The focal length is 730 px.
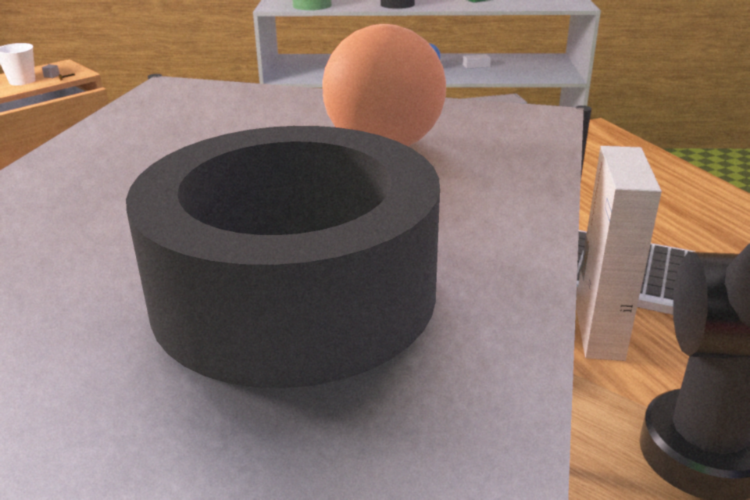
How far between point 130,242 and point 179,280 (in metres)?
0.106

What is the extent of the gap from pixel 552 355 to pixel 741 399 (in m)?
0.378

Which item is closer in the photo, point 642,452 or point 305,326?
point 305,326

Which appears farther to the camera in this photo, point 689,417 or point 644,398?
point 644,398

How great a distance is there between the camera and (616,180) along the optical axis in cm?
65.8

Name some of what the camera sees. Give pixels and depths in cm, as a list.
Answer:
- box (616, 251): 67.5 cm

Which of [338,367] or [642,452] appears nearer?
[338,367]

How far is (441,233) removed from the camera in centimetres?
32.8

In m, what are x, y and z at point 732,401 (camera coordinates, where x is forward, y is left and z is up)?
(0.558, -0.272, -0.116)

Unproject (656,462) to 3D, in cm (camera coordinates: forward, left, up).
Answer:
(60.4, -23.2, -17.5)

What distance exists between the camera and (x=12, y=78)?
163.7 centimetres

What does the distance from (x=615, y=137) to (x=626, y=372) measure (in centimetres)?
62.0

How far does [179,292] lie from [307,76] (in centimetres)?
179.1

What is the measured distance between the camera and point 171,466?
0.213 metres

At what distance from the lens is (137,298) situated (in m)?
0.286

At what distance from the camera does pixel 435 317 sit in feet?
0.898

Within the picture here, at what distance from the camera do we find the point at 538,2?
187.0 centimetres

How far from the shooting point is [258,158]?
0.297m
